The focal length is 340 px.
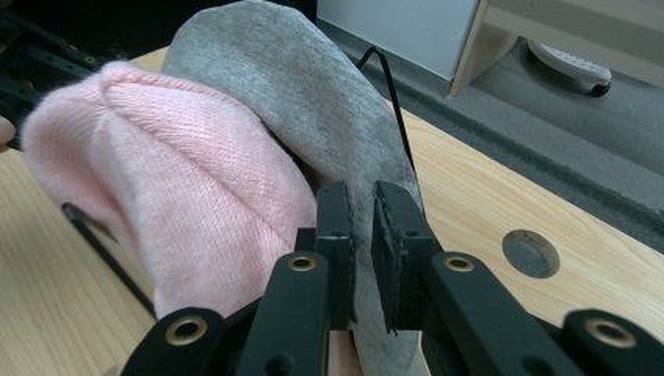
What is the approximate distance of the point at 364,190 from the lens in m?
0.10

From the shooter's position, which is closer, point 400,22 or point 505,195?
point 505,195

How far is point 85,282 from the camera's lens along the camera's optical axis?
278 mm

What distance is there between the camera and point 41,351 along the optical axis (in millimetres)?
244

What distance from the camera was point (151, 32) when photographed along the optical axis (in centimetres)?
138.5

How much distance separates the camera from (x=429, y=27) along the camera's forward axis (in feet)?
4.36

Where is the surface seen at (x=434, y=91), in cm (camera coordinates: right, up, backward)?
(44.6, 41.5, -146.9)

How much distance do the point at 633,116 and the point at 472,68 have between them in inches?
26.91

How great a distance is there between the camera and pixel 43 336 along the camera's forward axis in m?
0.25

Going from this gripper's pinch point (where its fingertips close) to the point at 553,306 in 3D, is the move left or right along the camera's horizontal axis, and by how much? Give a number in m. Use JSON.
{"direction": "right", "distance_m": 0.172}

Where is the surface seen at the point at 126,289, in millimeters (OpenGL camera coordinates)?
(-167, -83, -275)

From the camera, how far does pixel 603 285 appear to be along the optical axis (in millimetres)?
287

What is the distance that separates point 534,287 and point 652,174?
132.1 centimetres

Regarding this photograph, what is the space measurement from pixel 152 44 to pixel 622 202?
1.85 metres

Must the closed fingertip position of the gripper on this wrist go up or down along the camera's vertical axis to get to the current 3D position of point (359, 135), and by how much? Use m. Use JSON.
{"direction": "up", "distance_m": 0.022}

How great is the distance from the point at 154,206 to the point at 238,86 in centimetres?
4.6

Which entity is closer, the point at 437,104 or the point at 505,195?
the point at 505,195

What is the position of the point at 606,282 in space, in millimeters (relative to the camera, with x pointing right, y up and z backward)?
(236, -82, -290)

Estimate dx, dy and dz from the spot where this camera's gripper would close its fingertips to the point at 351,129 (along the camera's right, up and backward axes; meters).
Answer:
(-0.003, 0.024, 0.013)

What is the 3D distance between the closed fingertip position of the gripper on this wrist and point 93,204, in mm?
108

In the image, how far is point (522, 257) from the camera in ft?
1.01

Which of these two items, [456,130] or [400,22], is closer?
[456,130]

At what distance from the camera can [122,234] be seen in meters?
0.15

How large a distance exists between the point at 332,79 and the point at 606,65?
4.258 ft

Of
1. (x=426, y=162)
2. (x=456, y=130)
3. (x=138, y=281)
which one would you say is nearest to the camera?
(x=138, y=281)

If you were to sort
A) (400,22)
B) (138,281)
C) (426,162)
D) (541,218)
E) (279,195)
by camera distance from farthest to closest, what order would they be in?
(400,22) > (426,162) > (541,218) > (138,281) > (279,195)

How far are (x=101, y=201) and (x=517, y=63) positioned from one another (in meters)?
1.89
